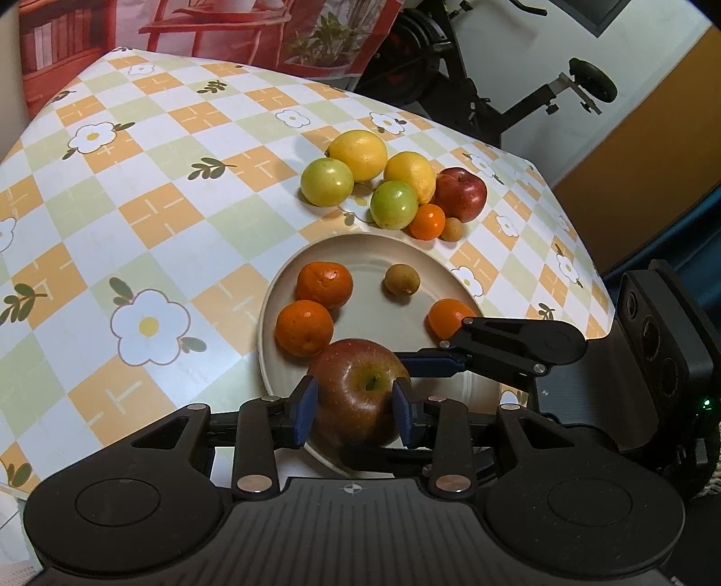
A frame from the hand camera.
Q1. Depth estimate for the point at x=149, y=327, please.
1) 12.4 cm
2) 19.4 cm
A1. 2

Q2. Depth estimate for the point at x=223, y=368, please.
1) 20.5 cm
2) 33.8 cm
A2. 1

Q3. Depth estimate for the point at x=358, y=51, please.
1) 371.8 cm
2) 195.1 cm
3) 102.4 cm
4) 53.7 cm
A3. 3

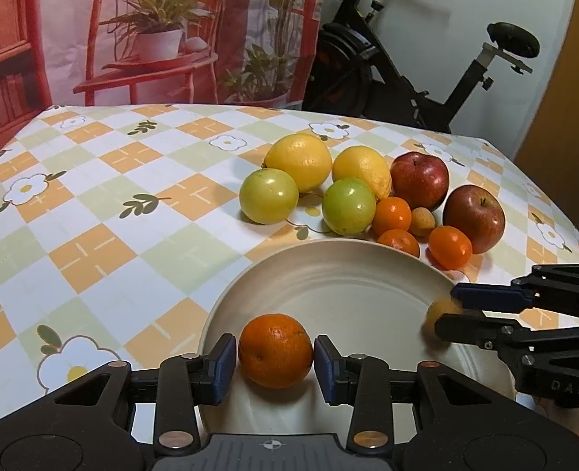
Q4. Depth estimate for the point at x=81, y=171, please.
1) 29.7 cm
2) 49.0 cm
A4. 1

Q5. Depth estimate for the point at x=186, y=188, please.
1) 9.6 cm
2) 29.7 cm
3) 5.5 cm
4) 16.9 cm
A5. 2

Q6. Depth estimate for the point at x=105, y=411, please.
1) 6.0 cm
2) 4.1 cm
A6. 1

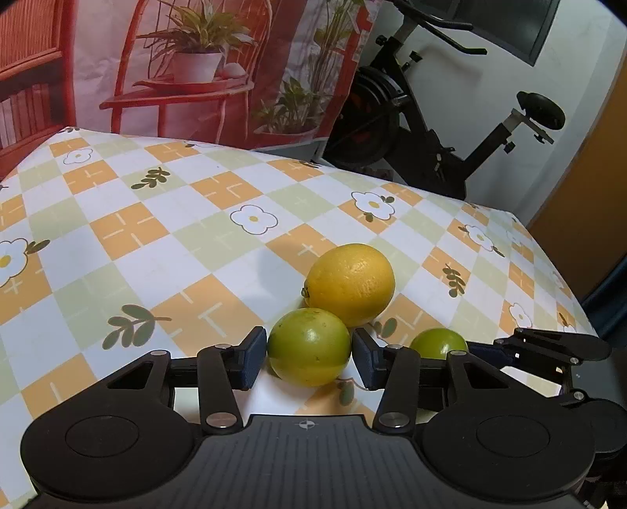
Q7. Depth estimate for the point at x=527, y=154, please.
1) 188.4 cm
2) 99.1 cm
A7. 2

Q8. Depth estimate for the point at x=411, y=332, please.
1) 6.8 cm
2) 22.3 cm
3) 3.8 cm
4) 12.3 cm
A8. 2

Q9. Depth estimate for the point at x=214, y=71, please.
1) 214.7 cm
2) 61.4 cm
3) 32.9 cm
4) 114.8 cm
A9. 2

